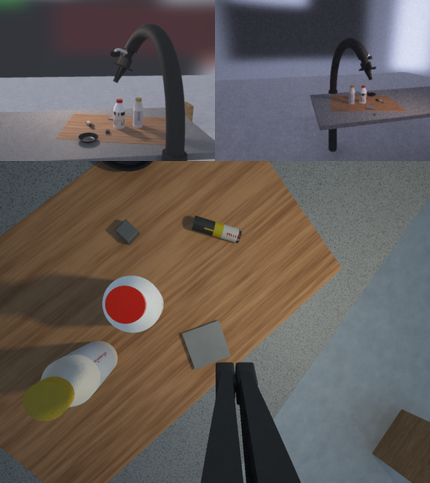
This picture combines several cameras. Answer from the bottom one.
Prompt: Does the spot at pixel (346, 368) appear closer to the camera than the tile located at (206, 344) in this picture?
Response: Nope

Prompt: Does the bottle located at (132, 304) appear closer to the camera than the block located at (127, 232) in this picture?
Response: Yep

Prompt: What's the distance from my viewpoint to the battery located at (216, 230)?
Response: The depth is 31.6 centimeters.

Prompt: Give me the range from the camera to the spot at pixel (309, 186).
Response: It's about 35.6 centimeters away.

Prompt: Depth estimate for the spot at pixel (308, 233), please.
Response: Close to 36.0 centimeters.

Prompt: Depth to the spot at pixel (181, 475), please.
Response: 35.3 centimeters.

